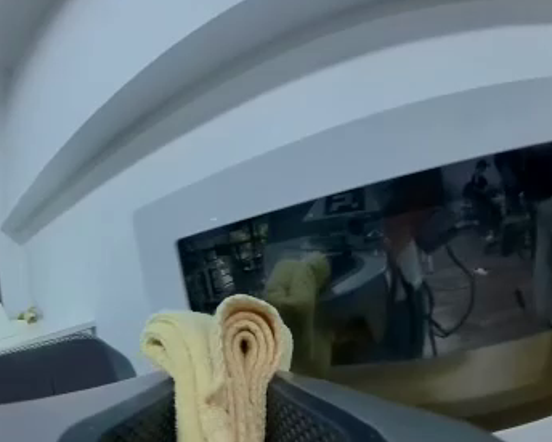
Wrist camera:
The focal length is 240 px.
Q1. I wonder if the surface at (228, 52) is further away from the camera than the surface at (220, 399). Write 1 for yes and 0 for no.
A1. 1

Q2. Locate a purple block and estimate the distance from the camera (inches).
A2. This image doesn't seem to have a purple block in it.

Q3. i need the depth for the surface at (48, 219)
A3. Depth: 42.5 inches.

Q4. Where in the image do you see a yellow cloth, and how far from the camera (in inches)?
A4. (217, 381), 2.7 inches

